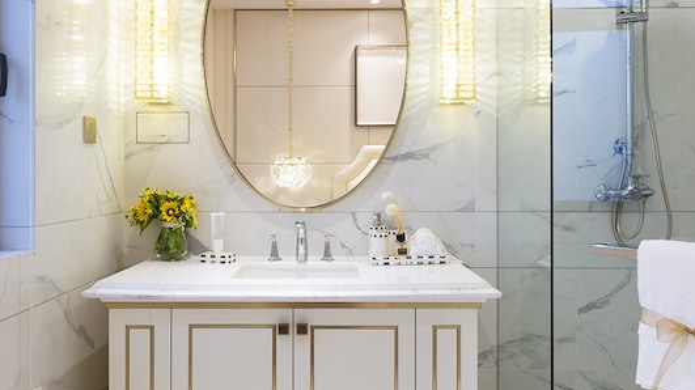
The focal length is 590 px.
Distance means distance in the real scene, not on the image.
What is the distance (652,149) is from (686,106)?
0.42 feet

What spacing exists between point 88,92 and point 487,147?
1521 mm

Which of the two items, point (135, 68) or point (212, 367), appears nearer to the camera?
point (212, 367)

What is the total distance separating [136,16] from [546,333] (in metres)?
1.90

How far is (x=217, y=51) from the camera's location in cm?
231

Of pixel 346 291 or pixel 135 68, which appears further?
pixel 135 68

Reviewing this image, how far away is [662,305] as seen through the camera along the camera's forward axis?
1496 mm

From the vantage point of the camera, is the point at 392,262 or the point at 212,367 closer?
the point at 212,367

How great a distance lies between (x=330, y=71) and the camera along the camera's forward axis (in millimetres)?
2318

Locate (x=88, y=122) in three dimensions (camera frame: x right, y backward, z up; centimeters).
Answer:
(-89, -198, 25)

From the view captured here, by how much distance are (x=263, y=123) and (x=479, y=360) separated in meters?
1.27

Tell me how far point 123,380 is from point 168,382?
0.14 metres

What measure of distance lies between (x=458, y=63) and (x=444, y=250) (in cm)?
74

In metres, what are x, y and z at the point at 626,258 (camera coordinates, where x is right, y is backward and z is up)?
(0.72, -1.57, -0.16)

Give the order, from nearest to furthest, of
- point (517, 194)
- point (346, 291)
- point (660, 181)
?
1. point (660, 181)
2. point (346, 291)
3. point (517, 194)

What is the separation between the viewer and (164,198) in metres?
2.24

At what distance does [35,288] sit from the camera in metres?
1.67

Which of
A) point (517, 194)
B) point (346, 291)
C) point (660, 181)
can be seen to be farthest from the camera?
point (517, 194)

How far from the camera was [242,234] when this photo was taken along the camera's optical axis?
2372mm

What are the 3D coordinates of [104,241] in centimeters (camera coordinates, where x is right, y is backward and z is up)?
(-90, -216, -17)

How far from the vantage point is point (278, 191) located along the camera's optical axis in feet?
7.74

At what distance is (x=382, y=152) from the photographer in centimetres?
236

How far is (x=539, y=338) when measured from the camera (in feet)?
6.41
